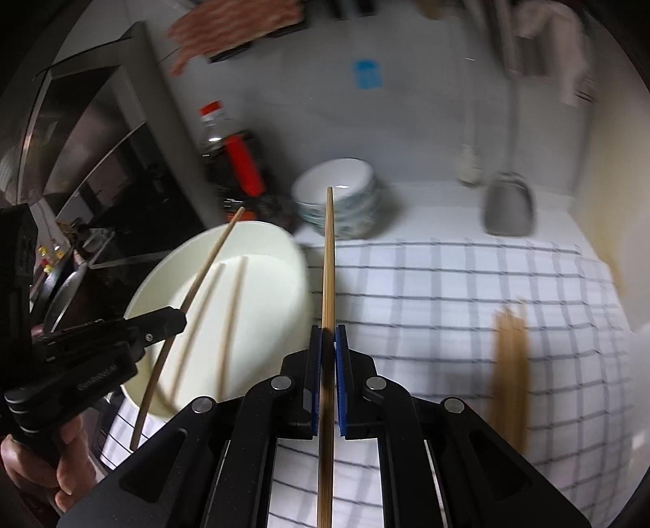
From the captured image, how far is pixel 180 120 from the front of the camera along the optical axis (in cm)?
33.9

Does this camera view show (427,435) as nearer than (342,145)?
Yes

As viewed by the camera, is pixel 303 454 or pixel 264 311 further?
pixel 264 311

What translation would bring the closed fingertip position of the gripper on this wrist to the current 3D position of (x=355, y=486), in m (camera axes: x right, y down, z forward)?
(0.025, 0.154, 0.037)

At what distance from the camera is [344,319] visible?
292 millimetres

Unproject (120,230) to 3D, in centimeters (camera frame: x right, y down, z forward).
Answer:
(-55.0, -12.5, 49.0)

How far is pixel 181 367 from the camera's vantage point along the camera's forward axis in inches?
10.58

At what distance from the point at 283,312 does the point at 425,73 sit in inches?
14.72

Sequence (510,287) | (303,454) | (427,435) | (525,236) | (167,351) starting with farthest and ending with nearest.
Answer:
(525,236) > (510,287) > (303,454) > (167,351) > (427,435)

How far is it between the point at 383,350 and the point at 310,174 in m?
0.274

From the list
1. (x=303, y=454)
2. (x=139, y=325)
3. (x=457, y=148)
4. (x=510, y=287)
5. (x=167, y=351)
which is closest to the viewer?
(x=139, y=325)

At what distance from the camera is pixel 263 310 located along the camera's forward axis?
11.89 inches

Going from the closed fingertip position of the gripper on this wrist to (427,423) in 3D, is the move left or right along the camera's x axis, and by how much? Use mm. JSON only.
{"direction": "right", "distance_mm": 31}

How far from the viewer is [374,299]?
30.0 centimetres

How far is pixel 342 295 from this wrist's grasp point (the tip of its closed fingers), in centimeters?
18.8

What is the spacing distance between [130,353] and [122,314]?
1.299ft

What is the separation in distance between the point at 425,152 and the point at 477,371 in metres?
0.318

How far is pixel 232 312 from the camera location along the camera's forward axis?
1.015 ft

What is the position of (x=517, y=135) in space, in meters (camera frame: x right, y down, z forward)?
(0.298, -0.220, 0.255)

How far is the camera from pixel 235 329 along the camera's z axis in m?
0.291

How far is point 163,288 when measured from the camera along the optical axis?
0.349m

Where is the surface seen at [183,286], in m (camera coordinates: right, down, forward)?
(-0.242, 0.015, 0.376)

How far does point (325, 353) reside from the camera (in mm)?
116

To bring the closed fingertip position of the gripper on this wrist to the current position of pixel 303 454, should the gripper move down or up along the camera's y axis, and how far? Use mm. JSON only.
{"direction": "down", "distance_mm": 135}

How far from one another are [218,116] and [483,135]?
0.390 meters

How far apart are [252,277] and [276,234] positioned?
0.074m

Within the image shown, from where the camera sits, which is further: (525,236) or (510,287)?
(525,236)
